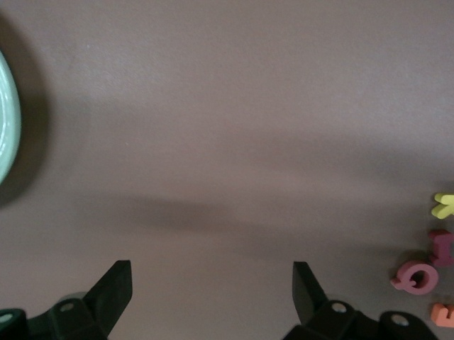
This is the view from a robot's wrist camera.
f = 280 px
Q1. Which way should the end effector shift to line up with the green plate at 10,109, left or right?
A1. left

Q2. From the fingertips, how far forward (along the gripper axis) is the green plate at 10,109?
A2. 4.8 cm

